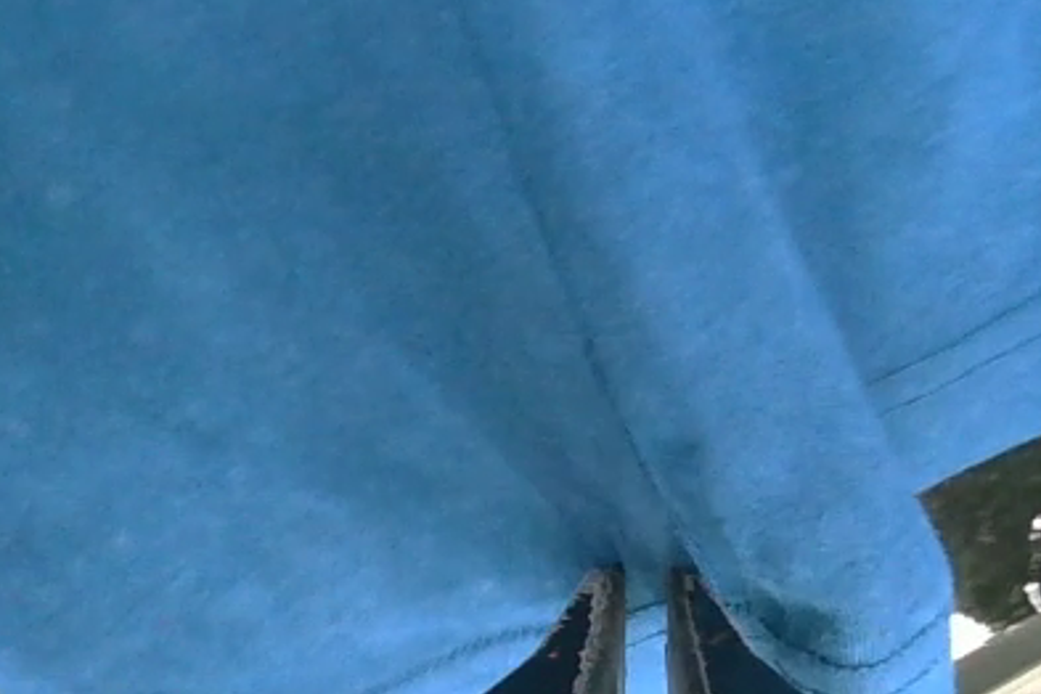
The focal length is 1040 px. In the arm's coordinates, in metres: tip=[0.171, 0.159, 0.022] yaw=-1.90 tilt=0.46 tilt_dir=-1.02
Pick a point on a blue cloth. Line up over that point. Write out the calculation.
Blue cloth: at (348, 231)
Spot straight below the gripper: (634, 580)
Offset right in the picture ≈ -0.032 m
Offset up in the picture ≈ 0.054 m
Picture right, in the arm's axes = (cos(yaw), sin(yaw)) = (cos(-1.90), sin(-1.90)) = (-0.323, -0.946)
Picture up, in the arm's axes = (-sin(yaw), cos(yaw)) = (0.946, -0.323)
Move = offset right × picture right + offset up × picture up = -0.032 × (-0.323, -0.946) + 0.054 × (0.946, -0.323) = (0.061, 0.013) m
New position = tip + move = (0.171, 0.159) + (0.061, 0.013) = (0.232, 0.172) m
Length of the move = √(0.061² + 0.013²) = 0.062 m
Lined up before the move (within 0.02 m)? 0.062 ≥ 0.02, so no
